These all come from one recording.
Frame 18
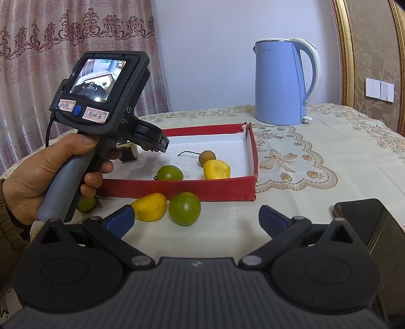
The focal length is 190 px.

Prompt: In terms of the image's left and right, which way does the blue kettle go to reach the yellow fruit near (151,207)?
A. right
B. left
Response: B

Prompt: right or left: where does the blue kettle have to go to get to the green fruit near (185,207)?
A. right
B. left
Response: B

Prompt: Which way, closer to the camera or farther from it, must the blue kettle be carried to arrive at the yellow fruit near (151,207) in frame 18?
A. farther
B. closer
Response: B

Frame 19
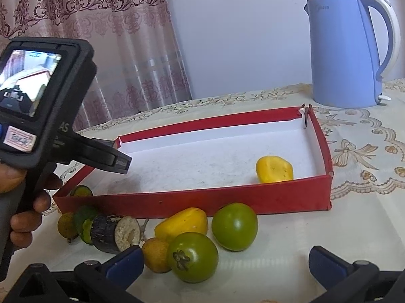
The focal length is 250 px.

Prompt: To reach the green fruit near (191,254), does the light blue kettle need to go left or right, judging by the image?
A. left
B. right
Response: A

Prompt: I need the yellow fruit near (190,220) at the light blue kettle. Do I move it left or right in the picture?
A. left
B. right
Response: B

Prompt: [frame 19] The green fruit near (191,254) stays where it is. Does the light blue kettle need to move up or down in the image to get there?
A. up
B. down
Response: B

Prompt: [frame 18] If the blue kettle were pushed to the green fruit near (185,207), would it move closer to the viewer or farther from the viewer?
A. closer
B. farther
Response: A

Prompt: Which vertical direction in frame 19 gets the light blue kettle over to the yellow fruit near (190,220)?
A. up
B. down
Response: B

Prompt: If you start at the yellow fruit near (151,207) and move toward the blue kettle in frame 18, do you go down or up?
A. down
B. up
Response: B

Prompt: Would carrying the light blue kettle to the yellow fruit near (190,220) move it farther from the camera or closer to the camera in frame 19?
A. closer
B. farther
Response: A

